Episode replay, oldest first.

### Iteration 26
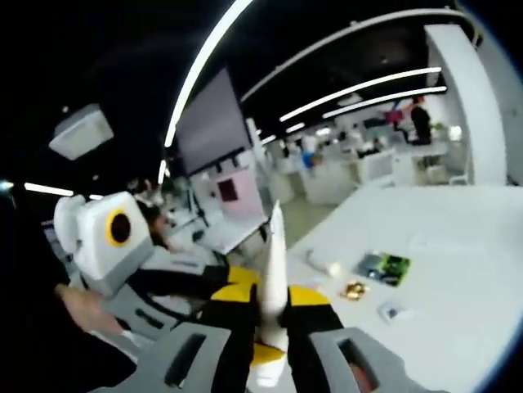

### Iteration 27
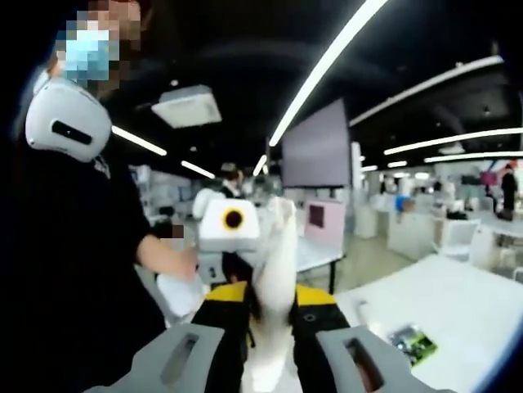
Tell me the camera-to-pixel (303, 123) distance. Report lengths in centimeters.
83.4 cm.
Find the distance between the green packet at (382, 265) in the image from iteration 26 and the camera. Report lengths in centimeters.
40.9 cm.
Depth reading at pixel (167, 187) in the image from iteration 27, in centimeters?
482.0 cm.
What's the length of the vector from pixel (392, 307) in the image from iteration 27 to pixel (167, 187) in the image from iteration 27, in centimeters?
587.6 cm.
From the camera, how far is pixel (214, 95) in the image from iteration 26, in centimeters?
56.6 cm.
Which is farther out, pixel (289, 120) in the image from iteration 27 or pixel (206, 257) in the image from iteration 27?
Pixel (289, 120) in the image from iteration 27.
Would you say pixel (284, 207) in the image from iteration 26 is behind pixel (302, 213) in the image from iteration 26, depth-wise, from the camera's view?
Yes.
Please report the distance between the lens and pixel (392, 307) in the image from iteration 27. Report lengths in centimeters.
43.9 cm.
